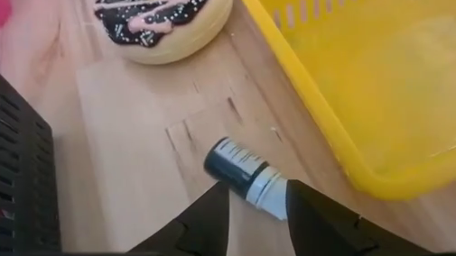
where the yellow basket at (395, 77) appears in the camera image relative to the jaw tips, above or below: above
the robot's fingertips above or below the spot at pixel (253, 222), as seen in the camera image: above
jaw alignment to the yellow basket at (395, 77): 2.6 in right, 1.5 in up
